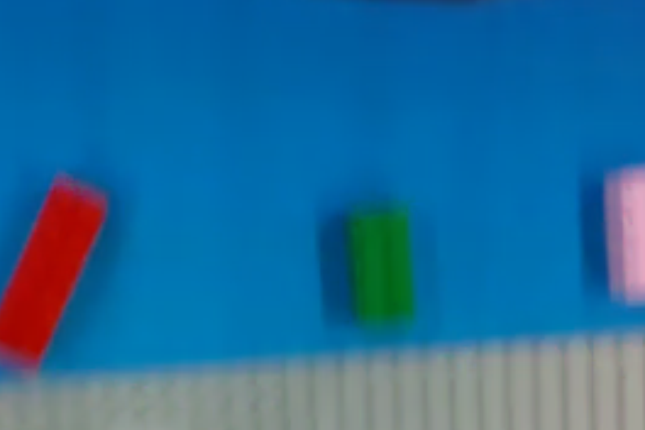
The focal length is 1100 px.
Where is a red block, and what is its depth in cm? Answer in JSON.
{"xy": [69, 223], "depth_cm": 29.6}
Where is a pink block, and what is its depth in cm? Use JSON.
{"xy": [638, 186], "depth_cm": 30.8}
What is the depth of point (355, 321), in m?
0.312
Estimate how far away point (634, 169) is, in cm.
31.6
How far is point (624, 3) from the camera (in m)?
0.312
